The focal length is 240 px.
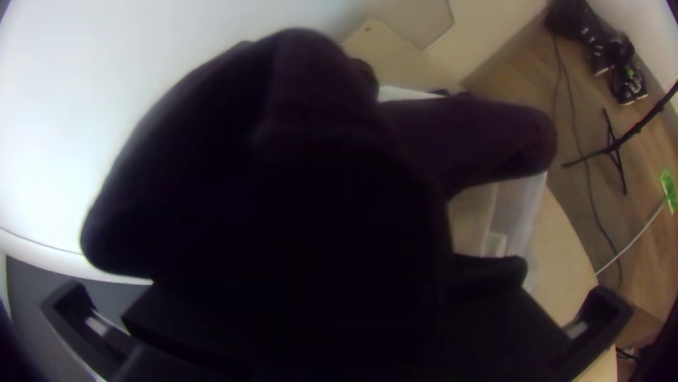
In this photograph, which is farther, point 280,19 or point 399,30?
point 399,30

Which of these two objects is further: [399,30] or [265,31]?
[399,30]

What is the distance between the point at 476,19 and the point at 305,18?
64.6 cm

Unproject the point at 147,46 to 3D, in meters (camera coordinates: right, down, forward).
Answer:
(-0.376, -0.227, 0.322)

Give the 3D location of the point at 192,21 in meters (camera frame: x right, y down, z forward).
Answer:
(-0.282, -0.270, 0.344)

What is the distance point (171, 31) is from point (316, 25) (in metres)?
0.32

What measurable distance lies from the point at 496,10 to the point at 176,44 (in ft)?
3.46

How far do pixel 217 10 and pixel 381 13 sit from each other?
0.40 m

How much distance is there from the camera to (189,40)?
370 mm

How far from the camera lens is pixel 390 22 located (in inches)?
22.29

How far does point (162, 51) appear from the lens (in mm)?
350

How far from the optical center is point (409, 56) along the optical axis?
307mm

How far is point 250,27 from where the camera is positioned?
0.42m

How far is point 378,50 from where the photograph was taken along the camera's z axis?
0.33 meters

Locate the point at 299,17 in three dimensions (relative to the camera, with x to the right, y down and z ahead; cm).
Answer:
(-8.6, -31.5, 45.5)

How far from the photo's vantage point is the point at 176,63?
0.39 m

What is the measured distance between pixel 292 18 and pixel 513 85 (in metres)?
0.97

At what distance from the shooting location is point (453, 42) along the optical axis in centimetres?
71.8

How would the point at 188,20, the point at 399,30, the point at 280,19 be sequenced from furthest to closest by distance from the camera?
the point at 399,30, the point at 280,19, the point at 188,20

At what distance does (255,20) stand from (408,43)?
31.4 centimetres

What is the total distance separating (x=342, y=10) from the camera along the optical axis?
0.48 metres

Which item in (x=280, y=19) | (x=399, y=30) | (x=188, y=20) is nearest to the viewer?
(x=188, y=20)
